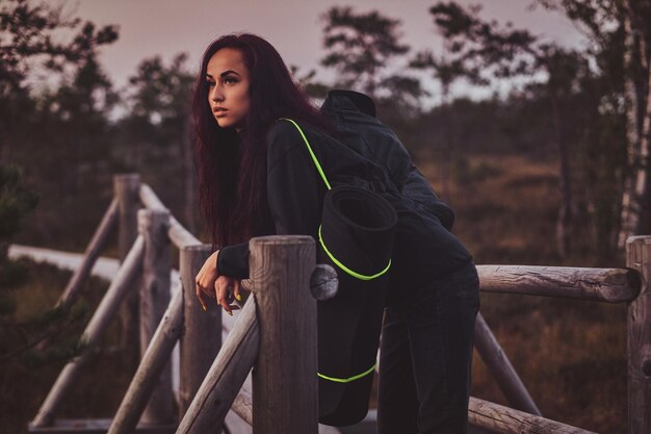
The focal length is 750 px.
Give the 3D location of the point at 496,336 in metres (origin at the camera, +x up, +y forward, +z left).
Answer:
(-1.08, 6.72, -1.54)

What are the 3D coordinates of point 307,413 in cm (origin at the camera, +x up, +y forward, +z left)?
(-52, 196, 5)

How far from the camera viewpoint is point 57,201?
22.7 meters

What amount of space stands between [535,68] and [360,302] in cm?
1525

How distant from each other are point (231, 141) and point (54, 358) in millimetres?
1794

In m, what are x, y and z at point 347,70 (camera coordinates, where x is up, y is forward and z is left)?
(5.03, 25.64, -0.77)

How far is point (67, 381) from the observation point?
471 cm

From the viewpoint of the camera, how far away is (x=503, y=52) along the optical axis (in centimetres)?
1653

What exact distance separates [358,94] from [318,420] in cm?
108

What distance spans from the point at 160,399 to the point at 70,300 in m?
1.52

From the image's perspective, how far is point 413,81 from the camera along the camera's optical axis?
25.7m

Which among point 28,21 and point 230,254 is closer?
point 230,254

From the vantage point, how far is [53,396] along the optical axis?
471 centimetres

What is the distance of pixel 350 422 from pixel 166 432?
2748 millimetres

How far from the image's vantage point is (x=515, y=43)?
53.5 ft

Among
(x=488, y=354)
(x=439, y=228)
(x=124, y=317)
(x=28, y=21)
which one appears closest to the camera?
(x=439, y=228)

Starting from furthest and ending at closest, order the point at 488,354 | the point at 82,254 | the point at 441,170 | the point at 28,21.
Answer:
the point at 441,170
the point at 82,254
the point at 28,21
the point at 488,354

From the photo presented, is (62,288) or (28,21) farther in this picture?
(62,288)

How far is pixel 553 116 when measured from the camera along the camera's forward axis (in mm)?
15672

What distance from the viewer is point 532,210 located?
21062mm

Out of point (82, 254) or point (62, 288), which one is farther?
point (82, 254)

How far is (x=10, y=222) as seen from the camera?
3193 mm

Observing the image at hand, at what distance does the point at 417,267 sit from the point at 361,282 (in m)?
0.32
